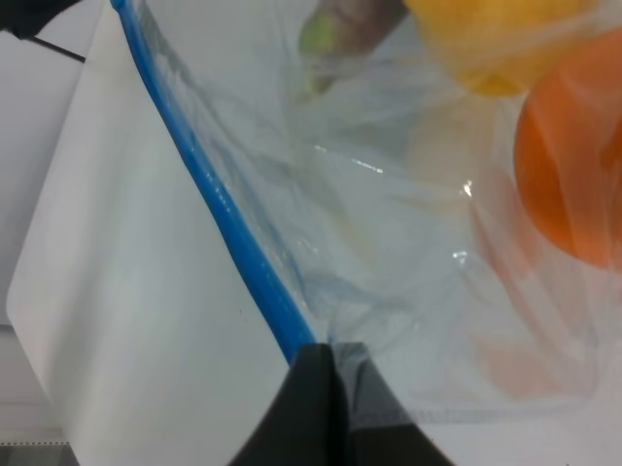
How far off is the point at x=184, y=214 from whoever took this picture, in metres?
0.452 metres
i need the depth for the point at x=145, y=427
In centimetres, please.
42.9 centimetres
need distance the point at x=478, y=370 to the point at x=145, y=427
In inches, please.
10.9 inches
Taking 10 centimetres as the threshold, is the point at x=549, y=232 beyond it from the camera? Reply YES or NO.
YES
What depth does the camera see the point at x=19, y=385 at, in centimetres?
90.3 centimetres
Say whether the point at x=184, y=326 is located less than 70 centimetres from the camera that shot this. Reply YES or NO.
YES
